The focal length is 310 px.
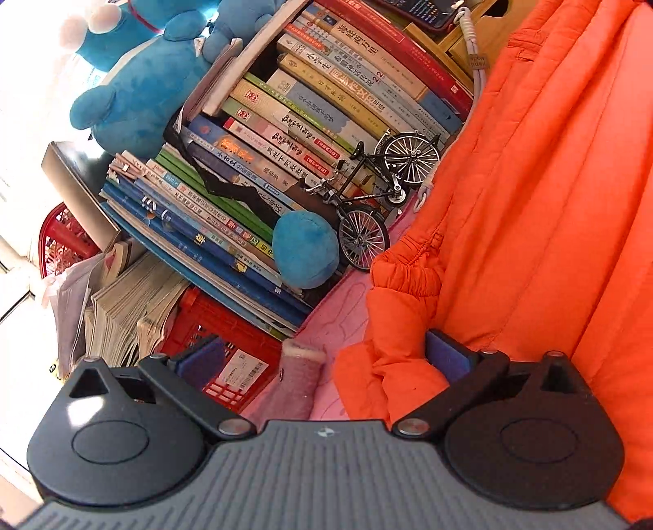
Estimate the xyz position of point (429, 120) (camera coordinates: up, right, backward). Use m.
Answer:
(0.166, 0.120, -0.309)

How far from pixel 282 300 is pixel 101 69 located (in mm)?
398

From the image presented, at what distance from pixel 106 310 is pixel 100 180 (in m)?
0.152

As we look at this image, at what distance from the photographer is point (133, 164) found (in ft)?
0.860

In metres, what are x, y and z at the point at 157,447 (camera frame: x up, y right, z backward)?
(-0.039, -0.035, -0.049)

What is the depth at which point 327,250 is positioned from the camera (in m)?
0.286

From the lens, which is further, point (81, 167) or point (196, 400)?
point (81, 167)

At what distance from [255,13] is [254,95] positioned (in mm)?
105

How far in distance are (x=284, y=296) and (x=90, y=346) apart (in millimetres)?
248

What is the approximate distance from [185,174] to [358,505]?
0.330 metres

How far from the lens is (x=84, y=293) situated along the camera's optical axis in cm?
26.5

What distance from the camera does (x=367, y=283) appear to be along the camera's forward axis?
289 mm

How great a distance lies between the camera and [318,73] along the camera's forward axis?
0.285 m

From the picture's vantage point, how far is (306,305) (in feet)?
1.106

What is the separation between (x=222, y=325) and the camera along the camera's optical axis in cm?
31.2

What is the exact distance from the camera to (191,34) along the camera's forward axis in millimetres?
243

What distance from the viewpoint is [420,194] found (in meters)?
0.281

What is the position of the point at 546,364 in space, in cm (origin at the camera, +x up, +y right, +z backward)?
(-3.3, 7.3, -7.7)

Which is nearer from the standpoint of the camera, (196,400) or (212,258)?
(196,400)

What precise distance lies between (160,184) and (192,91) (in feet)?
0.355

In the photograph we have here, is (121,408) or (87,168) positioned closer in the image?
(121,408)
